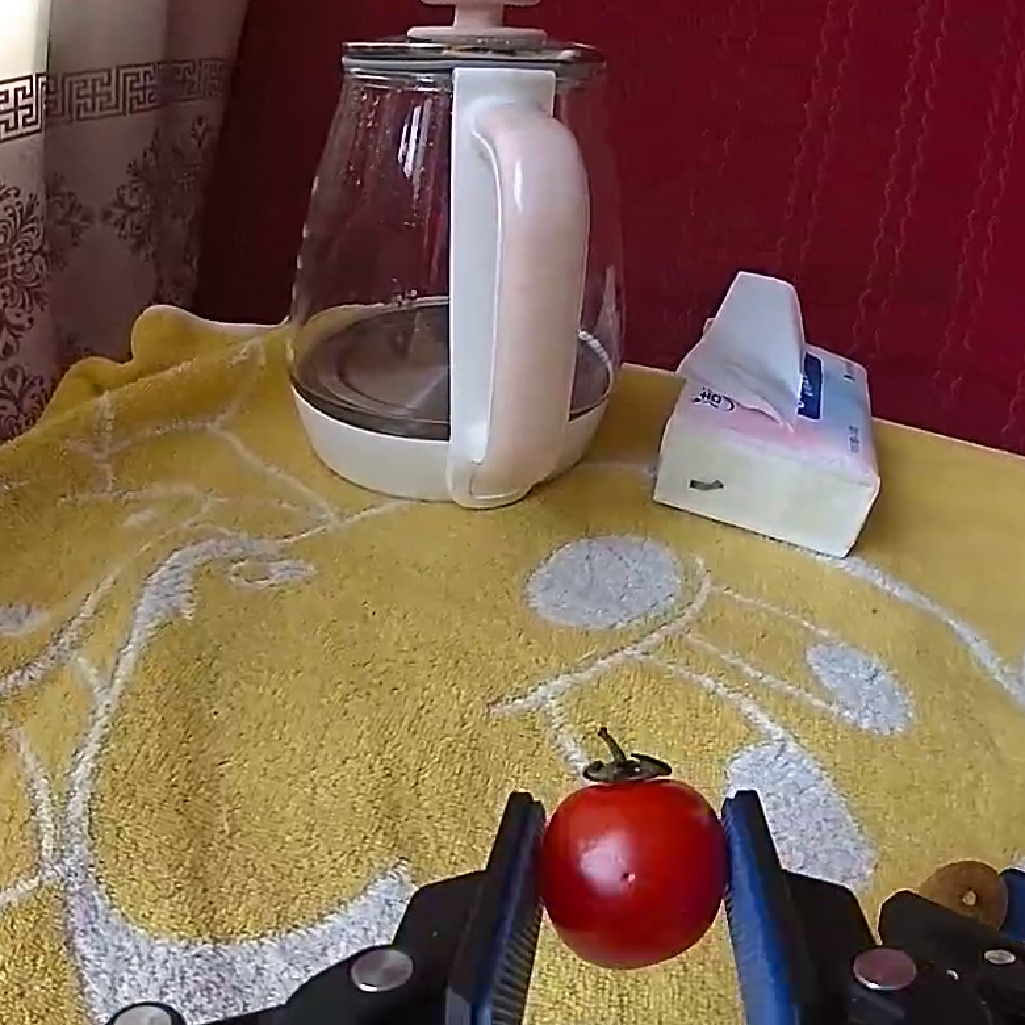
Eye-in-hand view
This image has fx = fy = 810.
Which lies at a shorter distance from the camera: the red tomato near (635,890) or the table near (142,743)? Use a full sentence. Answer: Of the red tomato near (635,890) and the table near (142,743), the shallower in depth is the red tomato.
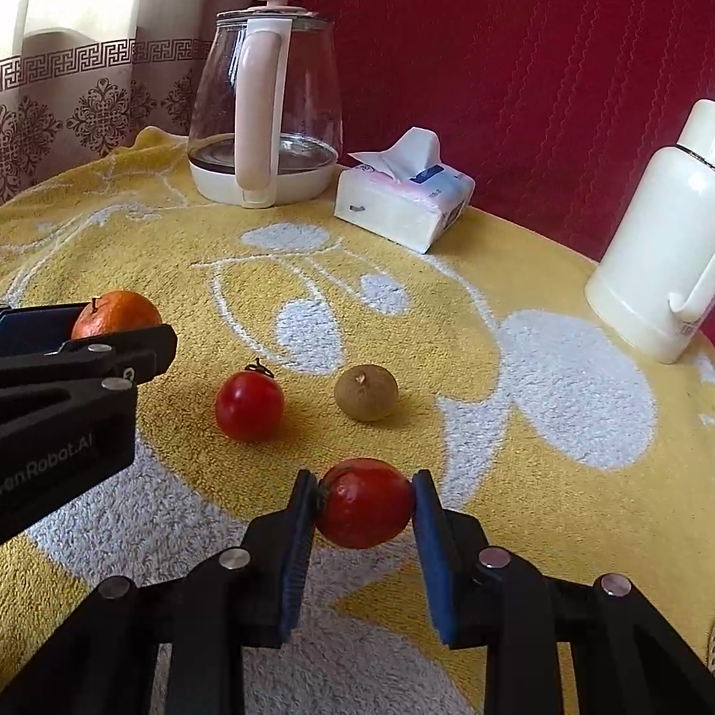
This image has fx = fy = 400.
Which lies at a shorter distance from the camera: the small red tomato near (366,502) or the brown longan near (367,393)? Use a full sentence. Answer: Of the small red tomato near (366,502) and the brown longan near (367,393), the shallower in depth is the small red tomato.
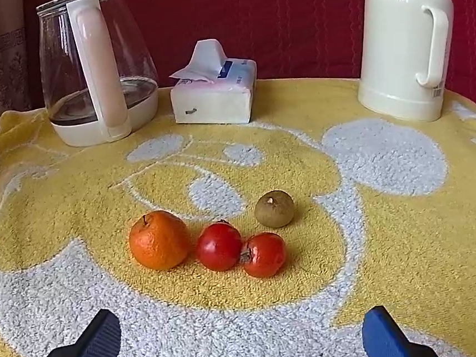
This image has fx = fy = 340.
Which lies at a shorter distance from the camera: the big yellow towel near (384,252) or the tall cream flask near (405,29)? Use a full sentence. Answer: Of the big yellow towel near (384,252) and the tall cream flask near (405,29), the shallower in depth is the big yellow towel.
